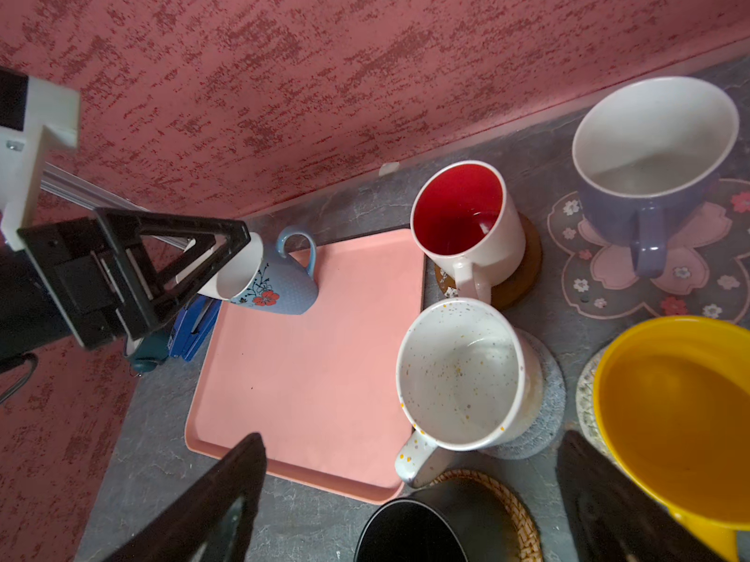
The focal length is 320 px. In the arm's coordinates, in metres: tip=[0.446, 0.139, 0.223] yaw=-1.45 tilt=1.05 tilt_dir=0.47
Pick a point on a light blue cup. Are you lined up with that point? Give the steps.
Light blue cup: pixel (282, 289)
Going straight down, the gripper lands at: (535, 450)
Offset right in the image ≈ -0.242 m
Offset up in the image ≈ 0.161 m
Image right, in the arm's axes = (cos(yaw), sin(yaw)) = (cos(-1.45), sin(-1.45)) = (0.121, -0.993)
Image up, in the arm's axes = (-sin(yaw), cos(yaw)) = (0.993, 0.121)
Move = offset right × image right + offset up × image up = -0.242 × (0.121, -0.993) + 0.161 × (0.993, 0.121) = (0.131, 0.260) m
New position = tip + move = (0.446, 0.139) + (0.131, 0.260) = (0.577, 0.399) m
Length of the move = √(0.131² + 0.260²) = 0.291 m
Lined up (within 0.02 m)? 0.291 ≥ 0.02, so no
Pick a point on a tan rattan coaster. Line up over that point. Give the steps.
Tan rattan coaster: pixel (526, 529)
Going straight down, the gripper lands at: (535, 450)
Offset right in the image ≈ -0.017 m
Offset up in the image ≈ -0.049 m
Image right, in the arm's axes = (cos(yaw), sin(yaw)) = (cos(-1.45), sin(-1.45)) = (0.121, -0.993)
Image up, in the arm's axes = (-sin(yaw), cos(yaw)) = (0.993, 0.121)
Move = offset right × image right + offset up × image up = -0.017 × (0.121, -0.993) + (-0.049) × (0.993, 0.121) = (-0.051, 0.011) m
New position = tip + move = (0.446, 0.139) + (-0.051, 0.011) = (0.395, 0.150) m
Length of the move = √((-0.051)² + 0.011²) = 0.052 m
Lined up before the move (within 0.02 m)? 0.052 ≥ 0.02, so no
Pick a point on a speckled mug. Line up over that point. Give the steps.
Speckled mug: pixel (469, 379)
Going straight down, the gripper lands at: (535, 450)
Offset right in the image ≈ -0.044 m
Offset up in the image ≈ 0.054 m
Image right, in the arm's axes = (cos(yaw), sin(yaw)) = (cos(-1.45), sin(-1.45)) = (0.121, -0.993)
Image up, in the arm's axes = (-sin(yaw), cos(yaw)) = (0.993, 0.121)
Move = offset right × image right + offset up × image up = -0.044 × (0.121, -0.993) + 0.054 × (0.993, 0.121) = (0.048, 0.050) m
New position = tip + move = (0.446, 0.139) + (0.048, 0.050) = (0.494, 0.189) m
Length of the move = √(0.048² + 0.050²) = 0.069 m
Lined up before the move (within 0.02 m)? 0.069 ≥ 0.02, so no
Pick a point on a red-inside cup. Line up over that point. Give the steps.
Red-inside cup: pixel (457, 209)
Going straight down, the gripper lands at: (535, 450)
Offset right in the image ≈ -0.024 m
Offset up in the image ≈ 0.193 m
Image right, in the arm's axes = (cos(yaw), sin(yaw)) = (cos(-1.45), sin(-1.45)) = (0.121, -0.993)
Image up, in the arm's axes = (-sin(yaw), cos(yaw)) = (0.993, 0.121)
Move = offset right × image right + offset up × image up = -0.024 × (0.121, -0.993) + 0.193 × (0.993, 0.121) = (0.189, 0.047) m
New position = tip + move = (0.446, 0.139) + (0.189, 0.047) = (0.635, 0.186) m
Length of the move = √(0.189² + 0.047²) = 0.195 m
Lined up before the move (within 0.02 m)? 0.195 ≥ 0.02, so no
